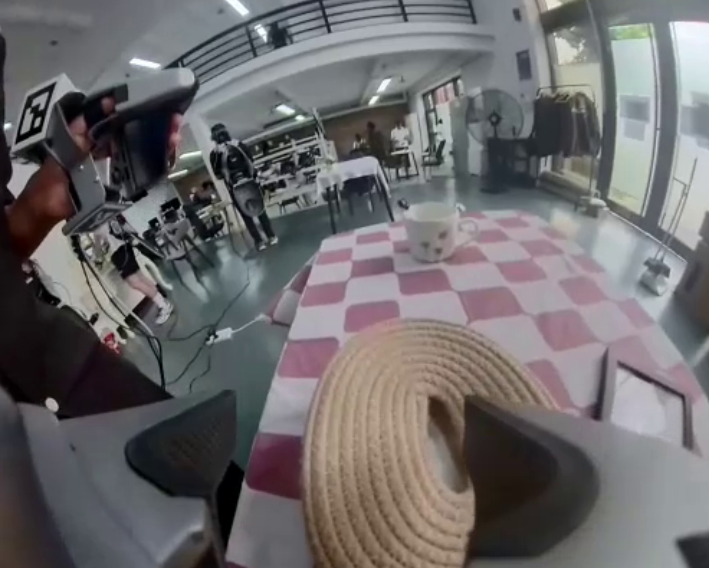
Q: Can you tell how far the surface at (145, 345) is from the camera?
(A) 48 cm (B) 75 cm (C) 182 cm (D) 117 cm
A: C
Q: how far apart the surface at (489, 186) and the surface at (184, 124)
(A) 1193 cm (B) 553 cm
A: B
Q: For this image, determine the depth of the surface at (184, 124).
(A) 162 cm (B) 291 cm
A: B
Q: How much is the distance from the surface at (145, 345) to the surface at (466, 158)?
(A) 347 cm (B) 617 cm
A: B
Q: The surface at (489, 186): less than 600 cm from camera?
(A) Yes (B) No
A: A
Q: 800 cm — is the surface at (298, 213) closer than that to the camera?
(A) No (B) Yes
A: B
